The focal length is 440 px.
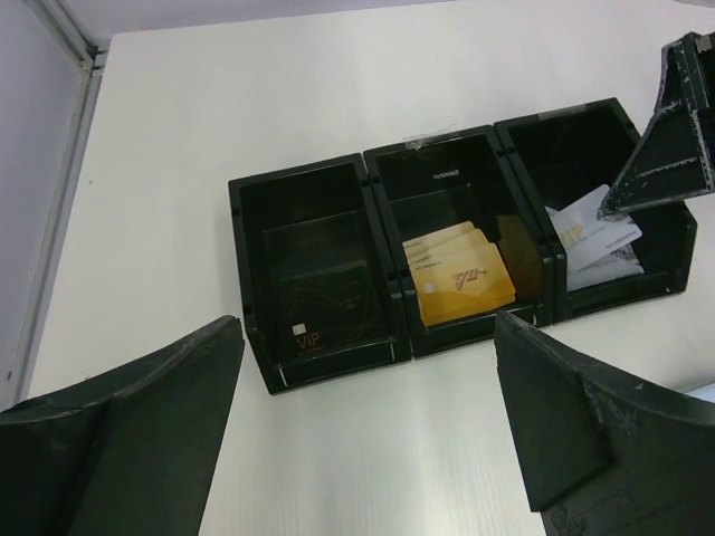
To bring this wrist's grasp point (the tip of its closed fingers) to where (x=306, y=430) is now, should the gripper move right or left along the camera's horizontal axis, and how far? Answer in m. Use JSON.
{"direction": "left", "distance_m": 0.048}

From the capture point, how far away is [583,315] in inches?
14.24

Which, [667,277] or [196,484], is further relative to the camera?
[667,277]

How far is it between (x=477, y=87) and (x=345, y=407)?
15.46 inches

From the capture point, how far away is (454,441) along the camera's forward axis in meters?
0.355

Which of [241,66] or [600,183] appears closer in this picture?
[600,183]

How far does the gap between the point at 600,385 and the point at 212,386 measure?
0.314ft

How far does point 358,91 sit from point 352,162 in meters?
0.187

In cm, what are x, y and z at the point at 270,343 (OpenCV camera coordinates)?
(-7.4, 6.0, 35.1)

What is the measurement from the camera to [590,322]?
0.389 m

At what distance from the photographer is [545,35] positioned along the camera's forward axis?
1.792 feet

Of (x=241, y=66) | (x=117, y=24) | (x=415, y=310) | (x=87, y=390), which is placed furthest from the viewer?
(x=117, y=24)

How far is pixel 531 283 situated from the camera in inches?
14.15

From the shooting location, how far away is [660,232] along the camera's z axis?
1.210 feet

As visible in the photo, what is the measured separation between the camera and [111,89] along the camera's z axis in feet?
1.800

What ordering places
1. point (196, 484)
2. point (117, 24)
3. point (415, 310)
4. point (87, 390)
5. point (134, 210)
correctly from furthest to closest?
point (117, 24) > point (134, 210) > point (415, 310) > point (196, 484) > point (87, 390)

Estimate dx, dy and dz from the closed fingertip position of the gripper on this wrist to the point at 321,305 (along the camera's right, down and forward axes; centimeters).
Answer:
(-4.0, 1.5, 25.4)

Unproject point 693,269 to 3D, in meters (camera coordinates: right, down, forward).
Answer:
(0.309, 0.001, 0.404)

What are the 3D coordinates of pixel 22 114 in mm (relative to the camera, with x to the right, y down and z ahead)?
(-403, -183, 511)

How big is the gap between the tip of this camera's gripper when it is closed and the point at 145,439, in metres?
0.079

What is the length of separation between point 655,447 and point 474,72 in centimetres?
54.0

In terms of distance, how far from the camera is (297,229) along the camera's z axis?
0.439 metres

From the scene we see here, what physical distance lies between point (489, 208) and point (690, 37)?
190mm

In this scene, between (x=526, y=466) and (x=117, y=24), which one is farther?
(x=117, y=24)

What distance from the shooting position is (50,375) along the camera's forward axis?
1.302ft

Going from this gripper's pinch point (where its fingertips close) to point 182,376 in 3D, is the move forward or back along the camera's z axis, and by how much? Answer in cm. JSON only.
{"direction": "back", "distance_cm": 4.7}

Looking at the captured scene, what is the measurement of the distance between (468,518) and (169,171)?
0.452 m
